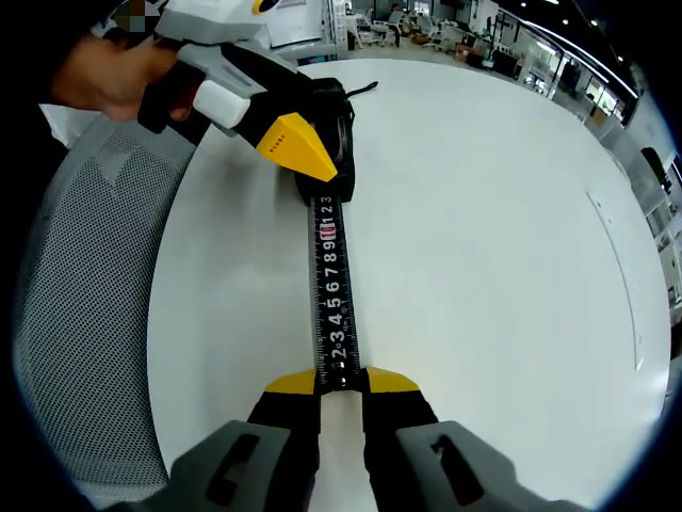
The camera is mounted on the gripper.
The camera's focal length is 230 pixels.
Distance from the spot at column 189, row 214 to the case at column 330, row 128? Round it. 17 cm
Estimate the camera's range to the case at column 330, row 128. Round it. 13 cm
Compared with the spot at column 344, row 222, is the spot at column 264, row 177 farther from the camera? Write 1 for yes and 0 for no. 1
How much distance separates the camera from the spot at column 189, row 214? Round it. 19 cm
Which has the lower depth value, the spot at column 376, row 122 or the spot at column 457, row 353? The spot at column 457, row 353
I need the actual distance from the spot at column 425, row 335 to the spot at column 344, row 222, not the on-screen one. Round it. 10 cm
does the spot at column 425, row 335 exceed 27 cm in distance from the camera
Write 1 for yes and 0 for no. 0
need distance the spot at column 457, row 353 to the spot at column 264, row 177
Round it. 22 cm
